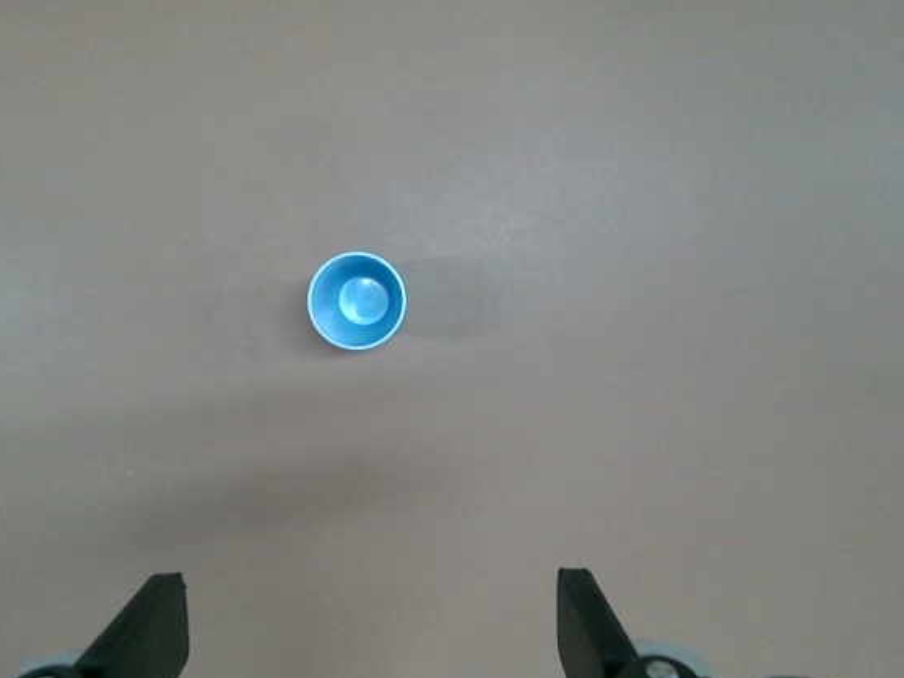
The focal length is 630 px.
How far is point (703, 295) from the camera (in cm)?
60.2
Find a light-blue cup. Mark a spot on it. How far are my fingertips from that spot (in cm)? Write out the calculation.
Where the fingertips would meet: pixel (372, 581), depth ~ 16.4 cm
Light-blue cup: pixel (356, 293), depth ~ 59.3 cm
Ahead = object depth - fingertip depth = 59.3 - 16.4 = 42.9 cm
Right of the fingertips ~ -4.3 cm
Down from the fingertips ~ -11.5 cm
Total distance = sqrt(ahead**2 + right**2 + down**2) = sqrt(42.9**2 + (-4.3)**2 + (-11.5)**2) = 44.6 cm
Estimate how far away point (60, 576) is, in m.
0.624
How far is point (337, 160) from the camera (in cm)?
59.2
